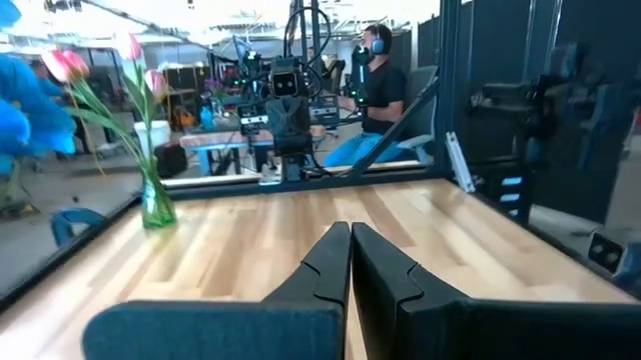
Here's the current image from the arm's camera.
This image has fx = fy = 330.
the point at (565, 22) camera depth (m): 2.02
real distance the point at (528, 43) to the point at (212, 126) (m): 2.28
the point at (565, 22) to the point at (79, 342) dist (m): 2.72
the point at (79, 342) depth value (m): 0.34
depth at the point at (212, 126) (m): 1.99
